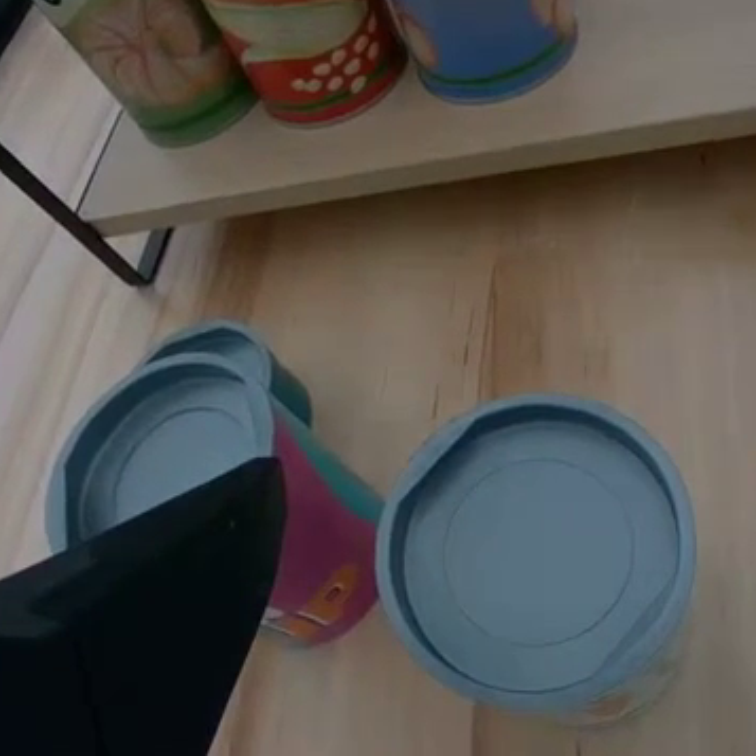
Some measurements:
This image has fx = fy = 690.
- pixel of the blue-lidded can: <534, 549>
